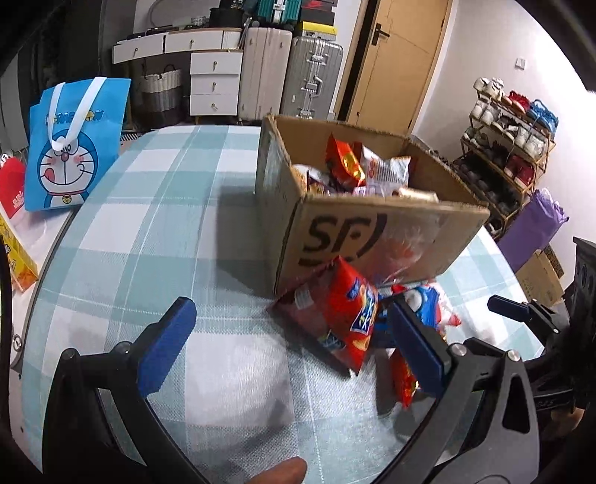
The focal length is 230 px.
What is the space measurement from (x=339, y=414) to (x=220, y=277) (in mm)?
181

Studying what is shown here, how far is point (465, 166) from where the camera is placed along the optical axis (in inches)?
60.06

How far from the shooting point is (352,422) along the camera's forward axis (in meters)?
0.15

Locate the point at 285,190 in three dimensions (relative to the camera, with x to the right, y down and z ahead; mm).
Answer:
(-4, -32, 169)

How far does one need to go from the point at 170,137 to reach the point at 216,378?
490 mm

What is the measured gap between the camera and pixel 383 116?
7.366 feet

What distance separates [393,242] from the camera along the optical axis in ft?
0.61

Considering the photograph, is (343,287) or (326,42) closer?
(343,287)

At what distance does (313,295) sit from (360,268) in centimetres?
6.2

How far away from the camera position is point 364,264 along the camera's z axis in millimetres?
202

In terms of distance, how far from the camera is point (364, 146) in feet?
0.98

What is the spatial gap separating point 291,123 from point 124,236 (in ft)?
0.86

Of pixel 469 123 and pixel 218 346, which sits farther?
pixel 469 123

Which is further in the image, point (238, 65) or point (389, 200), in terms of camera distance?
point (238, 65)

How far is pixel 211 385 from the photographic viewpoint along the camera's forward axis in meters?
0.15

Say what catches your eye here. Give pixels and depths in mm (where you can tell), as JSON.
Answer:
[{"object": "brown cardboard box", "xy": [373, 227], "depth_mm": 167}, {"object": "blue Doraemon tote bag", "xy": [75, 145]}, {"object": "teal-and-white checked cloth", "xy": [157, 223], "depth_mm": 265}]

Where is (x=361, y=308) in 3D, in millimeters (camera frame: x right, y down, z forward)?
(53, 57, 160)

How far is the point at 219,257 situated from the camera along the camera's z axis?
25.0cm
